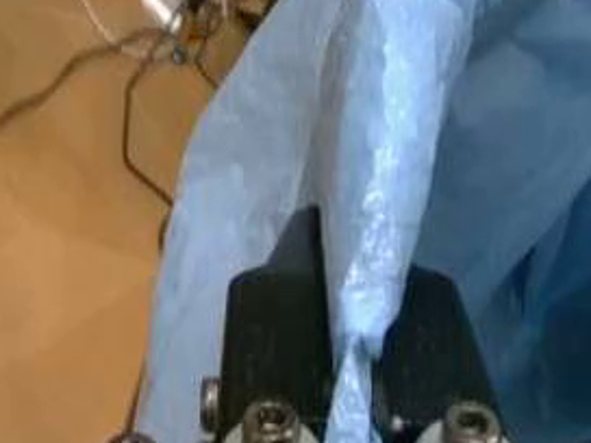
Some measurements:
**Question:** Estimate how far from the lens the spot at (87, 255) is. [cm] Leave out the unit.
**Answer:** 102.0

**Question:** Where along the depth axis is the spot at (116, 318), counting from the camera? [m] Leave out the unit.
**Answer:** 0.985

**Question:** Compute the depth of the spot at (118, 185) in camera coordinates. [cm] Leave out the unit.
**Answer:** 110.6

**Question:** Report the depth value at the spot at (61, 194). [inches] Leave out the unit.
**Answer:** 41.9

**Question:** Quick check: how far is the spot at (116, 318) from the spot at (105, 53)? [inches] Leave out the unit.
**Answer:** 16.9

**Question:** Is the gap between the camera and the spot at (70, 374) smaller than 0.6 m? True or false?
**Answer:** False

